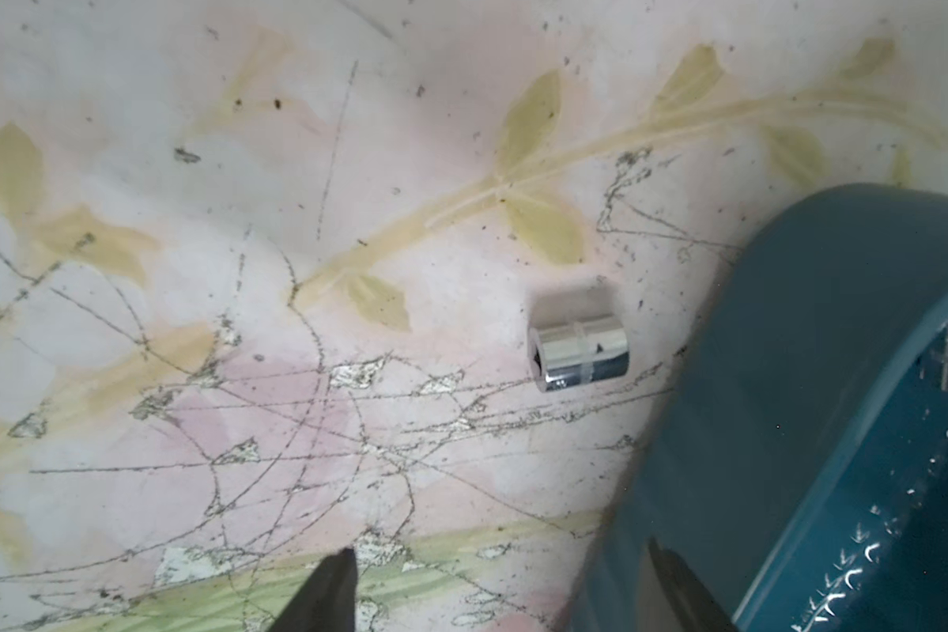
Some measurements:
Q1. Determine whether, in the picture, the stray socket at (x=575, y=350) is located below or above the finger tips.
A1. above

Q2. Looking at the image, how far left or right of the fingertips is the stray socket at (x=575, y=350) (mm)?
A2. right by 23mm

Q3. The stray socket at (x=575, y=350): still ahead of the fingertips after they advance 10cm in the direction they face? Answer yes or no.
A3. no

